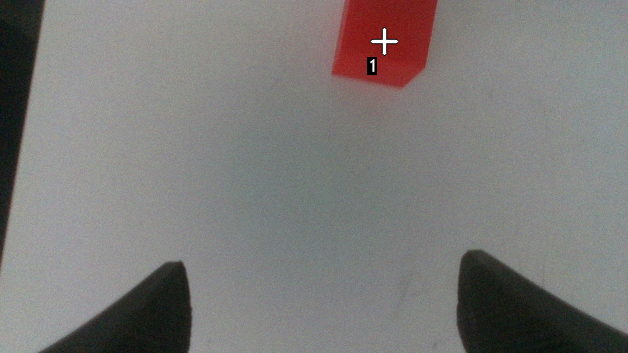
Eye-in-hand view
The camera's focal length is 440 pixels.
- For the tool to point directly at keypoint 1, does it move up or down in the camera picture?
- up
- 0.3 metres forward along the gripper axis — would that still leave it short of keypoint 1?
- no
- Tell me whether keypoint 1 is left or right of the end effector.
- right
